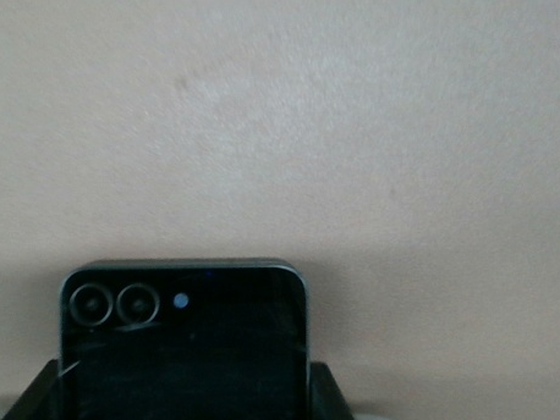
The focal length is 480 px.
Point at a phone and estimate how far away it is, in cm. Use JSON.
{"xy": [187, 352], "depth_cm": 13.3}
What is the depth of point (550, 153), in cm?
14.5
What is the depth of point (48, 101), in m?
0.147
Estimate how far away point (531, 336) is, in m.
0.145
